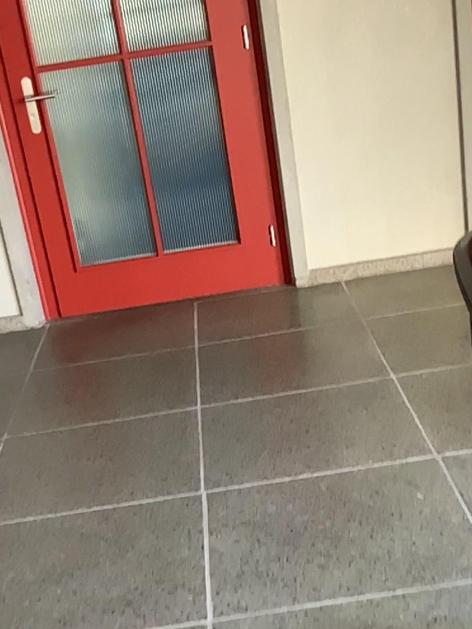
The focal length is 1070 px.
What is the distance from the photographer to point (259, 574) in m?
2.59

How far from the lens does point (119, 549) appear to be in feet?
9.24

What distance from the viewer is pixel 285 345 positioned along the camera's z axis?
13.7 ft

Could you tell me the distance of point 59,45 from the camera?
4737mm

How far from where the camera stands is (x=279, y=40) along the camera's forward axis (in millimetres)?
4674

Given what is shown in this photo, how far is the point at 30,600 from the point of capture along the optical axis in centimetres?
263

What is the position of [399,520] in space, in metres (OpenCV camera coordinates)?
(0.43, 0.54, 2.75)

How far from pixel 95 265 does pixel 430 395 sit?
6.77ft

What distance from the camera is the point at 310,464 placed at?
3.14 m

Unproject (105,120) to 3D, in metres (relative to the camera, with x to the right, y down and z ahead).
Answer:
(-0.58, -0.86, 4.84)

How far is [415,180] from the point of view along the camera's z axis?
4856mm

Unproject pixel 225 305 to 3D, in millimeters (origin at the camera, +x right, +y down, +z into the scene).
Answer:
(-49, -40, 4794)

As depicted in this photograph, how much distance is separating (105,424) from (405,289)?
5.33ft

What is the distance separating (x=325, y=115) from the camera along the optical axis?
15.6ft
